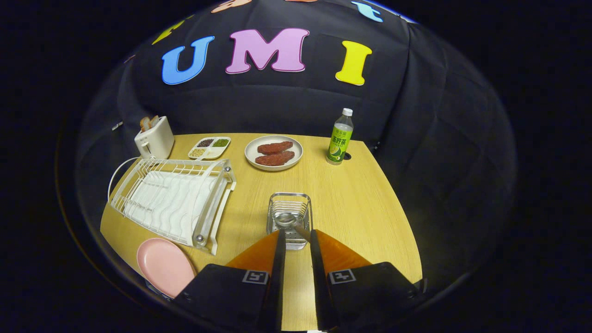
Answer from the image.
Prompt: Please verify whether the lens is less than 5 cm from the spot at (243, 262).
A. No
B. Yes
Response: A

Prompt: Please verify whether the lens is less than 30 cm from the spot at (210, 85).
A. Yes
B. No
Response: B

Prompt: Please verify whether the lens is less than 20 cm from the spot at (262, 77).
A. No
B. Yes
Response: A

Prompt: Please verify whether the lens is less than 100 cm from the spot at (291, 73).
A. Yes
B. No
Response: A

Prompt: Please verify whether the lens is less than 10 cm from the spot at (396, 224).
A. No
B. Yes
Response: A

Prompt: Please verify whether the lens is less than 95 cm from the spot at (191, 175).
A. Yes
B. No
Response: A

